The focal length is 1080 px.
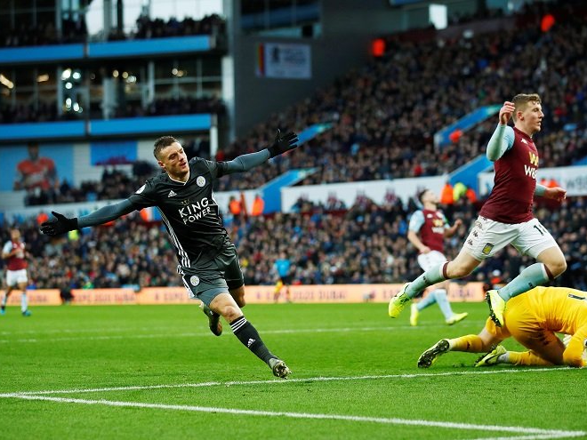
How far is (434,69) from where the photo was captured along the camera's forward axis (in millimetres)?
53865

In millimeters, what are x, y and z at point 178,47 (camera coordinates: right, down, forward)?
(-6332, -9488, 59544)

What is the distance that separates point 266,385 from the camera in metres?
10.1

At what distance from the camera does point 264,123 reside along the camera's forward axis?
60.7 meters

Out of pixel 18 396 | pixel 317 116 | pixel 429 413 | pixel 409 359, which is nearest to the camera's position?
pixel 429 413

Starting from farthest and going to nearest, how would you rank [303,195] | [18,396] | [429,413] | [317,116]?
[317,116] → [303,195] → [18,396] → [429,413]

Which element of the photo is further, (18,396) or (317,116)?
(317,116)

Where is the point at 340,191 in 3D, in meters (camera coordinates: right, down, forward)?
(1.95, -1.19, 45.10)

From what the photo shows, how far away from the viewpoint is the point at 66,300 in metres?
41.7

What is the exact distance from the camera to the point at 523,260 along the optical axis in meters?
32.4

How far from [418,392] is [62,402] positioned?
118 inches

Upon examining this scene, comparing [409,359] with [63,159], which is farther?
[63,159]

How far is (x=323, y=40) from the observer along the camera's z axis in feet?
207

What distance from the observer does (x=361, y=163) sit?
4655cm

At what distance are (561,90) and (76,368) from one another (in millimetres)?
35609

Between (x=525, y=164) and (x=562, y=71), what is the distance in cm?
3664

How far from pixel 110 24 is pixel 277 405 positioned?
2200 inches

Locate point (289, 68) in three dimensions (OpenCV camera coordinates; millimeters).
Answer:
(-233, -8817, 63043)

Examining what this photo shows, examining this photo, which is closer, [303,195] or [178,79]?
[303,195]

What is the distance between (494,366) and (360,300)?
24.9m

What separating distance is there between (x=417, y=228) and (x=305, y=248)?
22770 mm

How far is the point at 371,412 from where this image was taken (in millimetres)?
8008

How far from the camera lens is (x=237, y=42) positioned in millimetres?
60526
